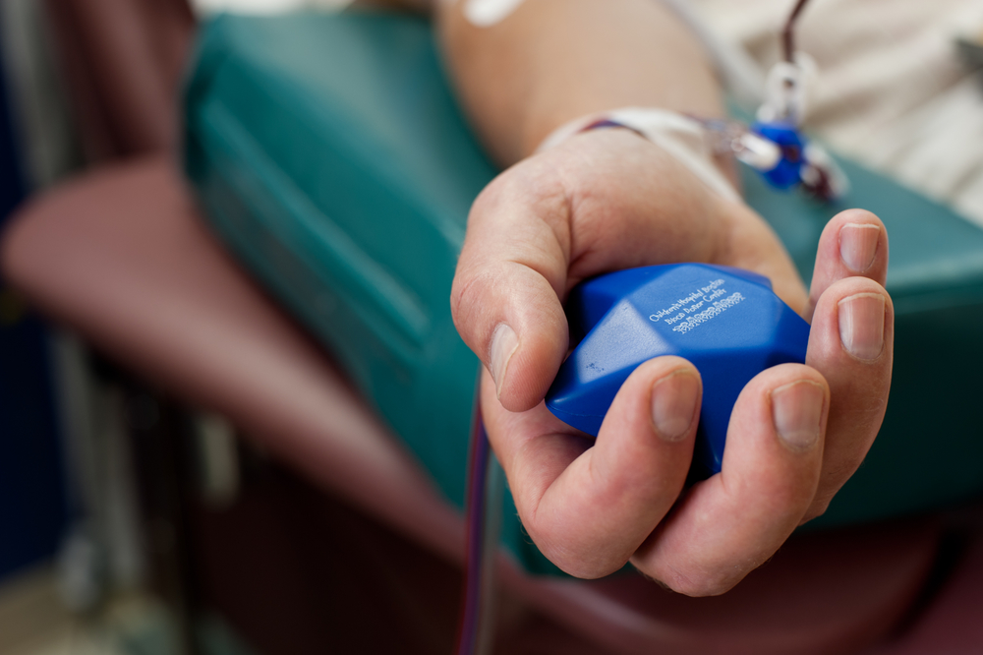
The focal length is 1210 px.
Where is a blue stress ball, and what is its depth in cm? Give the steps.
Pixel: (674, 327)
Endpoints: (564, 362), (806, 323)
Size in the image = √((806 - 564)² + (362 - 323)²) = 245 px
Actual size ≈ 6.3 cm
Depth = focal length × actual size / size in the image = 1210 × 6.3 / 245 = 31.1 cm
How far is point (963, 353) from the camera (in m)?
0.397
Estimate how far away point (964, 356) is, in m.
0.398
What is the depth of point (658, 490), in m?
0.294
